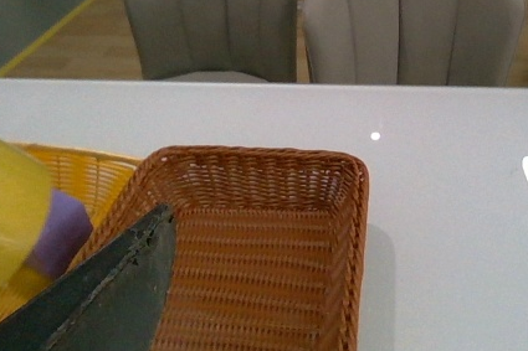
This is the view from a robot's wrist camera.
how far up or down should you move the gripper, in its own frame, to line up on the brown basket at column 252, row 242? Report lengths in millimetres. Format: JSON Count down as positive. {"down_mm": 301}
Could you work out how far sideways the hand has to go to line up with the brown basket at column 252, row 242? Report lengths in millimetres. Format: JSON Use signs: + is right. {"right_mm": -98}
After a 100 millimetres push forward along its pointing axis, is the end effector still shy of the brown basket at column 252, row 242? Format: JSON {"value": true}
